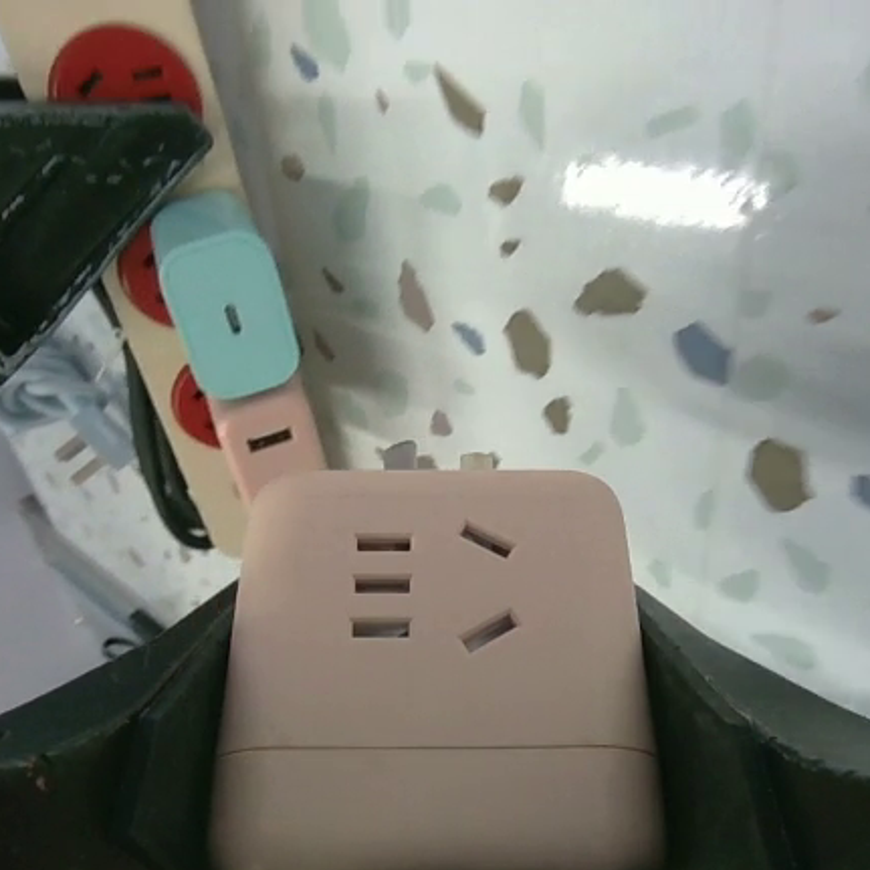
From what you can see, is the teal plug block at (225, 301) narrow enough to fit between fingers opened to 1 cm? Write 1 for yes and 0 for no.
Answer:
0
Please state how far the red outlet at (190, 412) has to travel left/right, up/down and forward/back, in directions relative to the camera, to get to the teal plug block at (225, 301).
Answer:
2.7 cm to the right / 2.1 cm up / 5.7 cm back
